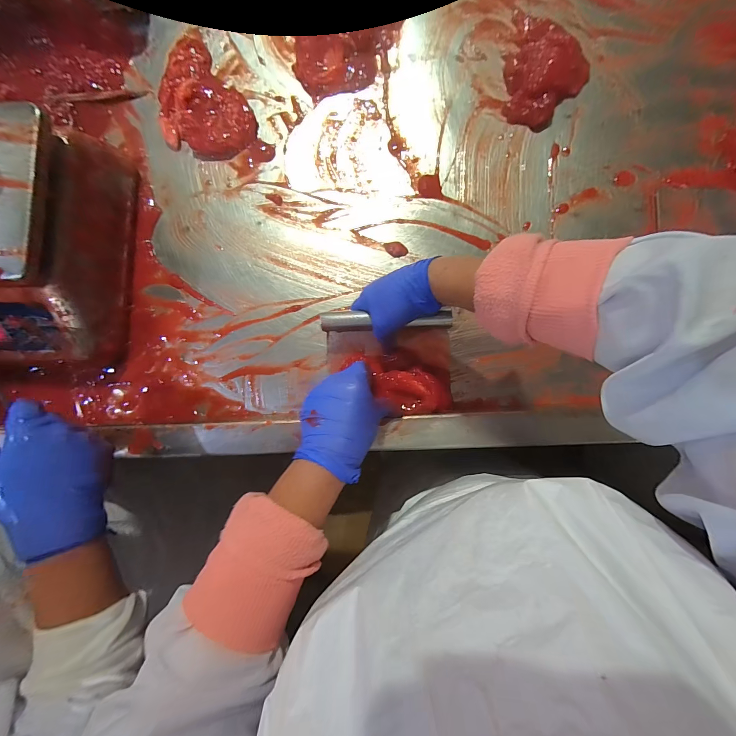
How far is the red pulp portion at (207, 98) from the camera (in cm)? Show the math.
Edges: (181, 37), (268, 161)
Physical size ≈ 21.1 cm
Apparent size = √((268 − 181)² + (161 − 37)²) = 151 px
Focal length ≈ 320 px
Distance = focal length × physical size ÷ apparent size = 320 × 21.1 ÷ 151 = 44.7 cm
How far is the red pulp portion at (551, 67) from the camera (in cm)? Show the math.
Edges: (537, 18), (537, 133)
Physical size ≈ 15.4 cm
Apparent size = 133 − 18 = 115 px
Distance = focal length × physical size ÷ apparent size = 320 × 15.4 ÷ 115 = 42.9 cm
